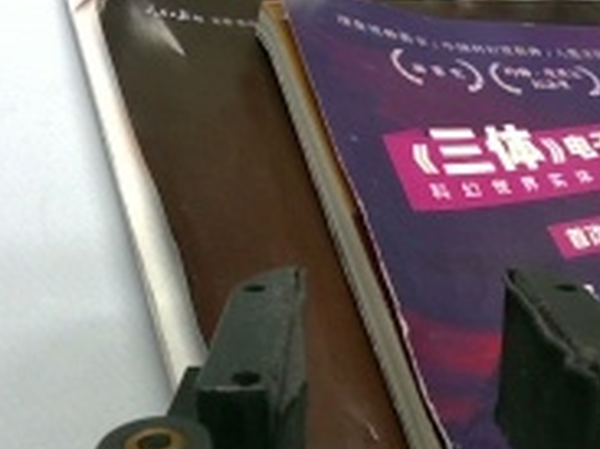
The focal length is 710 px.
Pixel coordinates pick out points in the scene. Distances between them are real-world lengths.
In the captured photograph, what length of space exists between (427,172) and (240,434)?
0.108 m

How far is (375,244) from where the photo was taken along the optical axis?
14.4 centimetres

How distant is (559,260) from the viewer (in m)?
0.161

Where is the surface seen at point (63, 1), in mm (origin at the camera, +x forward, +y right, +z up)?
(206, -65, 61)

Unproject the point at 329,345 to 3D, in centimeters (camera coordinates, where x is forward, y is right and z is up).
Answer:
(14.1, 0.6, -2.4)

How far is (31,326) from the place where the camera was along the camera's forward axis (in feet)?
0.444

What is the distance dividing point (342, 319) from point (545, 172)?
74 millimetres

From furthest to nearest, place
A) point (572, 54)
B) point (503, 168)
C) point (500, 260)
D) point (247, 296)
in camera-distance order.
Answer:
1. point (572, 54)
2. point (503, 168)
3. point (500, 260)
4. point (247, 296)

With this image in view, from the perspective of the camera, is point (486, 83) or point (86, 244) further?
point (486, 83)

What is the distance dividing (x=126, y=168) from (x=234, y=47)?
57 mm

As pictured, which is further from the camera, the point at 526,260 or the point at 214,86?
the point at 214,86

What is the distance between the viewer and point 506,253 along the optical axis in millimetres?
157

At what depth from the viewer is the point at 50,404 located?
4.95 inches

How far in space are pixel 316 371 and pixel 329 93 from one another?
2.75 inches

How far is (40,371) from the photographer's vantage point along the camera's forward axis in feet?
0.425

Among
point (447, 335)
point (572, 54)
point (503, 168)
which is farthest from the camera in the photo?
point (572, 54)

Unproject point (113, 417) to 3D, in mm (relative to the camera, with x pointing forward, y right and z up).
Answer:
(127, -33, -34)

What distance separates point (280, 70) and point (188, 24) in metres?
0.034

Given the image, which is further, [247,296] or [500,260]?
[500,260]

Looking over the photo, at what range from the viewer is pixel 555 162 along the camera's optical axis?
187mm

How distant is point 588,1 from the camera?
28.0 cm

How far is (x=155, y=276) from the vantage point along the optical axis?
14.5 cm

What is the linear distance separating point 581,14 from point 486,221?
0.145 m
